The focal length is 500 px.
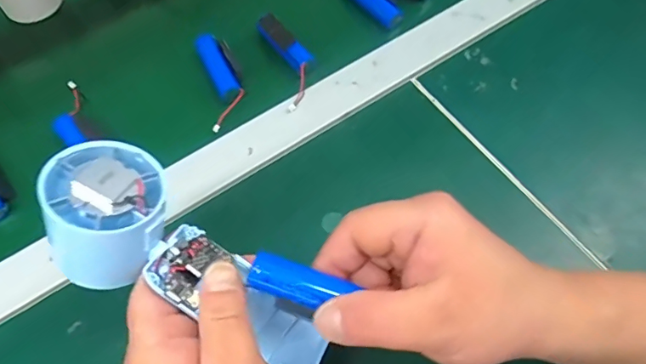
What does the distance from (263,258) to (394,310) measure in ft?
0.218

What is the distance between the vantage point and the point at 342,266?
0.236m

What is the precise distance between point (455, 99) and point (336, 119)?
0.323 feet

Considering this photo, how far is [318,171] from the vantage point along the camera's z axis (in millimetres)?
374

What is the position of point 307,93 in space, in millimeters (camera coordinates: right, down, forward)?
(-13, -71, 406)

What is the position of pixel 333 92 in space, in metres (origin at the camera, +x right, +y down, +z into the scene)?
(0.009, -0.073, 0.408)

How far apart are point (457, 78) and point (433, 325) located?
0.263 metres

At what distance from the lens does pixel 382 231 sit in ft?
0.736

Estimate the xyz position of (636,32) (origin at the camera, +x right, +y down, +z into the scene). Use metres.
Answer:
(0.278, -0.132, 0.444)

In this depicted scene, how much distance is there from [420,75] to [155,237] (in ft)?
0.856

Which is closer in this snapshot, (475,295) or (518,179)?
(475,295)

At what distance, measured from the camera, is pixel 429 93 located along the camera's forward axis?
0.408 meters

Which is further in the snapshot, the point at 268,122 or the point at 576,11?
the point at 576,11

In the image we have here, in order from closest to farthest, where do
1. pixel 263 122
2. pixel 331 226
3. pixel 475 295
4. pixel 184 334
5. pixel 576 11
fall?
pixel 475 295 < pixel 184 334 < pixel 331 226 < pixel 263 122 < pixel 576 11

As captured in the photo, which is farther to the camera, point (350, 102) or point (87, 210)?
point (350, 102)

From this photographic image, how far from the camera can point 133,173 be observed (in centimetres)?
23.8

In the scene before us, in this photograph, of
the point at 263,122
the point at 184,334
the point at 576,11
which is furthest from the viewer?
the point at 576,11

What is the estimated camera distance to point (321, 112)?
39.9 centimetres

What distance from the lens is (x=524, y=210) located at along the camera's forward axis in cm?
36.0

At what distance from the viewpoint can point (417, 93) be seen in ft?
1.342

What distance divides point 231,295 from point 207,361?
0.030 meters

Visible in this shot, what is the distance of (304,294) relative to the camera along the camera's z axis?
0.754ft

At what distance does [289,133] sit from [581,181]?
0.222 m
